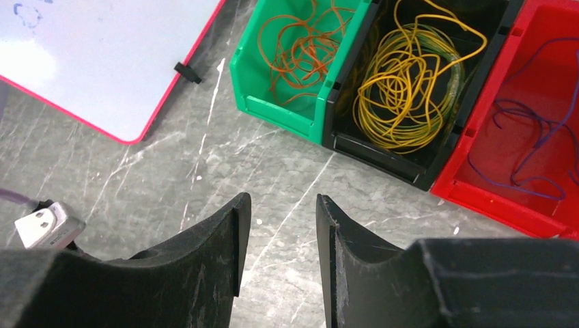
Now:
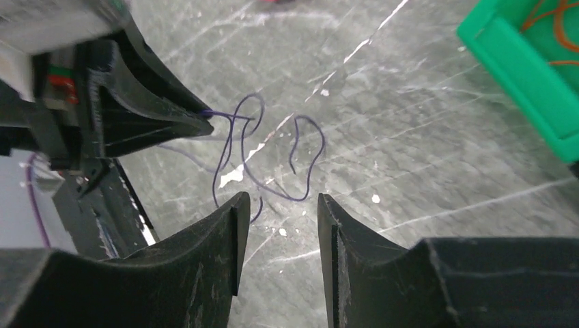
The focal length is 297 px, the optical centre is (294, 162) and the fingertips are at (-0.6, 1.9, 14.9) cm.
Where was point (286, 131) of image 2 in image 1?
[190, 214]
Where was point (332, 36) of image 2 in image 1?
[185, 142]
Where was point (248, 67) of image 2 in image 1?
[147, 189]
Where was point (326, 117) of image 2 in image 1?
[207, 192]
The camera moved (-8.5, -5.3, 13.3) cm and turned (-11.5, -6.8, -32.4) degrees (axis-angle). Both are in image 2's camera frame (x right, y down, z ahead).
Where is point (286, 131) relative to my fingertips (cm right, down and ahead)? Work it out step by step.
Same point in image 1: (190, 214)
Lens distortion: small
Without the rotation = (190, 214) rotated by (11.5, 6.8, 32.4) degrees = (231, 104)
Parallax in x = 231 - 286 = -55 px
Pixels from centre = 231 - 294 = -63 px
Depth = (focal length · move right - pixels from centre · move ahead) / parallax = (297 · (-8.5) - (-63) · 13.3) / (-55) = (-2524.5 - (-837.9)) / (-55) = -1686.6 / (-55) = 30.7 cm
Right of the camera = (x - centre x) · depth / focal length = (286 - 294) · 30.7 / 297 = -0.8 cm
Down from the camera = (y - centre y) · depth / focal length = (131 - 162) · 30.7 / 297 = -3.2 cm
From the fingertips = (right, down, depth) - fingertips = (-0.8, -3.2, 30.7) - (-0.6, 1.9, 14.9) = (-0.2, -5.1, 15.8) cm
Between the fingers? no
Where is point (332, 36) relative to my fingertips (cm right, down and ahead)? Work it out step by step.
Same point in image 1: (185, 142)
Lens distortion: small
Without the rotation = (185, 142) rotated by (11.5, 6.8, 32.4) degrees = (262, 38)
Parallax in x = 262 - 332 = -70 px
Pixels from centre = 262 - 294 = -32 px
Depth = (focal length · move right - pixels from centre · move ahead) / parallax = (297 · (-8.5) - (-32) · 13.3) / (-70) = (-2524.5 - (-425.6)) / (-70) = -2098.9 / (-70) = 30.0 cm
Right of the camera = (x - centre x) · depth / focal length = (332 - 294) · 30.0 / 297 = 3.8 cm
Down from the camera = (y - centre y) · depth / focal length = (36 - 162) · 30.0 / 297 = -12.7 cm
From the fingertips = (right, down, depth) - fingertips = (3.8, -12.7, 30.0) - (-0.6, 1.9, 14.9) = (4.4, -14.6, 15.1) cm
Between the fingers? no
